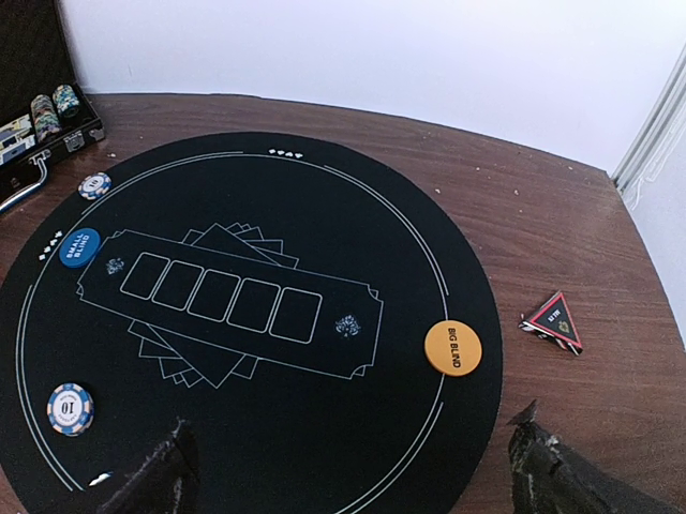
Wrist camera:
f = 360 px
[request] How far do I shift left or right to line up with the blue chip located at column 79, row 246?
A: left 269 mm
B: right 269 mm
[reply] A: left 269 mm
[request] What is the depth gap between the gripper fingertips and the blue chip located at column 79, row 246, along the approach direction only?
A: 208 mm
B: 107 mm
[reply] A: 208 mm
